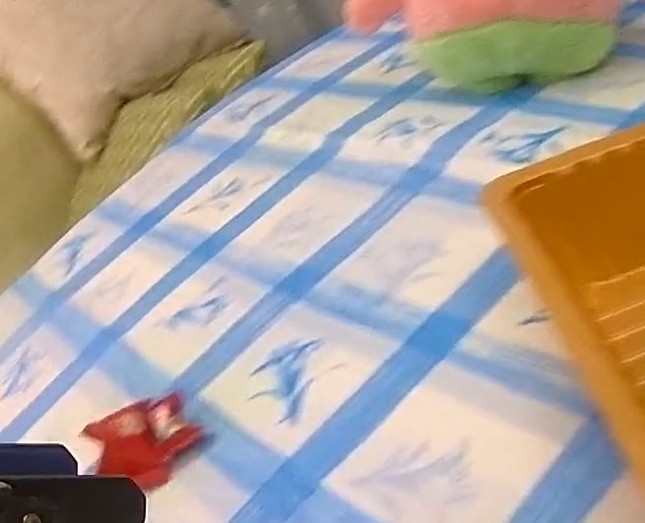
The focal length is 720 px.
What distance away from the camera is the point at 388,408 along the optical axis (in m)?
0.35

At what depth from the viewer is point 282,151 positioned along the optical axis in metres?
0.64

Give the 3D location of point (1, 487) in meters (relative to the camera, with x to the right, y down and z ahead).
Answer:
(-0.083, 0.052, 0.168)

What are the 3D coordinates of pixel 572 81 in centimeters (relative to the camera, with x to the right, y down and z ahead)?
(18.6, -14.6, 54.1)

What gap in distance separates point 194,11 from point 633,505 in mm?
1351

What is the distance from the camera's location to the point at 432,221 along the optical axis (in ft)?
1.50

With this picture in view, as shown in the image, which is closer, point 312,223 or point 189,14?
point 312,223

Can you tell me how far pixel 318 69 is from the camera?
2.518 feet

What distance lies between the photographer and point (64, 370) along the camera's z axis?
51.1 centimetres

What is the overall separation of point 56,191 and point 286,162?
95.0cm

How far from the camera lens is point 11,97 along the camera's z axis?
1353 mm

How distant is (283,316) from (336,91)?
1.040 ft

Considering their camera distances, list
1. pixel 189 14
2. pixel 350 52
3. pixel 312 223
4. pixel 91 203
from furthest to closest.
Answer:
pixel 189 14 → pixel 91 203 → pixel 350 52 → pixel 312 223

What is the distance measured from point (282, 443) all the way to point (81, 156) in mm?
1064

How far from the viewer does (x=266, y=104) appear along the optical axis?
2.431 feet

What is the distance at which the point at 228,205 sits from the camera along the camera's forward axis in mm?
598

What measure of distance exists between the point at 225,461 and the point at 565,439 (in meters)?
0.17

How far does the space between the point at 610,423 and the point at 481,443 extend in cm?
10.2

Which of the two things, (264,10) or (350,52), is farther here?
(264,10)

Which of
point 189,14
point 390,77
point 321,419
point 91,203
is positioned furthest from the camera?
point 189,14

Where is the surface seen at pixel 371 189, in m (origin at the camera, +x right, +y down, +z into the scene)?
(0.034, -0.051, 0.523)

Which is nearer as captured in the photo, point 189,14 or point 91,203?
point 91,203

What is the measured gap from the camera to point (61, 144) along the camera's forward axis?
141.1cm
